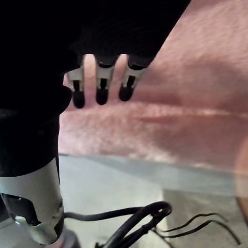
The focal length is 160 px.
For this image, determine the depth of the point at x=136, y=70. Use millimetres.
145 millimetres
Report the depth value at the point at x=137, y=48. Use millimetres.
73 millimetres
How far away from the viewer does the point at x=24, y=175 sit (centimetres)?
8.1 centimetres
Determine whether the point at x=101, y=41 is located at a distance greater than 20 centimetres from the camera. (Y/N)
N
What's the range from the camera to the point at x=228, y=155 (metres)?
0.299 metres
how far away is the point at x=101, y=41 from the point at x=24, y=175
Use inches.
3.1 inches
